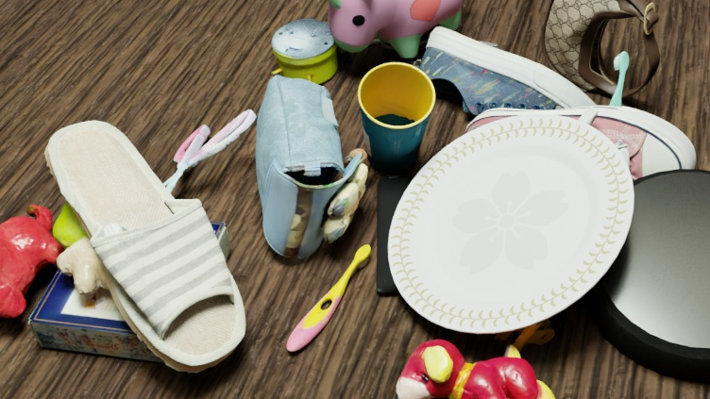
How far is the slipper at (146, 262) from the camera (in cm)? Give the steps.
Edge pixels: (45, 156), (244, 335)
True span parallel to the image plane ≈ 24.4 cm
Apparent span = sqrt((244 - 45)^2 + (335 - 156)^2) = 268 px
Focal length ≈ 870 px
Depth = focal length * true span / apparent span = 870 * 24.4 / 268 = 79.2 cm
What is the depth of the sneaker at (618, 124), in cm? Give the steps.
Edge pixels: (488, 110), (695, 168)
True span parallel to the image plane ≈ 22.1 cm
Apparent span = sqrt((695 - 488)^2 + (168 - 110)^2) = 215 px
Depth = focal length * true span / apparent span = 870 * 22.1 / 215 = 89.4 cm
